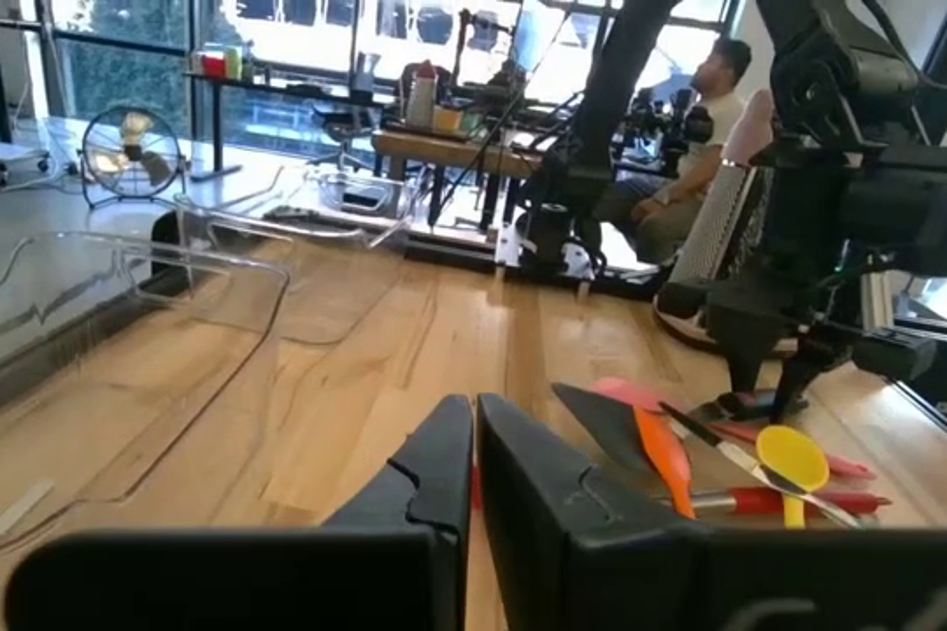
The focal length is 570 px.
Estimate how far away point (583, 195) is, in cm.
67.3
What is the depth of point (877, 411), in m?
0.530
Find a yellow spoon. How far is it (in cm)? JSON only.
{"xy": [791, 454], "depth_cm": 38.0}
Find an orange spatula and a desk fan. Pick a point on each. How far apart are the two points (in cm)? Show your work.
Orange spatula: at (662, 446), depth ≈ 37.0 cm
Desk fan: at (132, 163), depth ≈ 386.4 cm
Gap in the image plane ≈ 244.0 cm
Depth gap = 386.4 - 37.0 = 349.4 cm
Distance = √(gap in the image plane² + depth gap²) = √(244.0² + 349.4²) = 426.2 cm
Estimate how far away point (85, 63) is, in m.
4.341
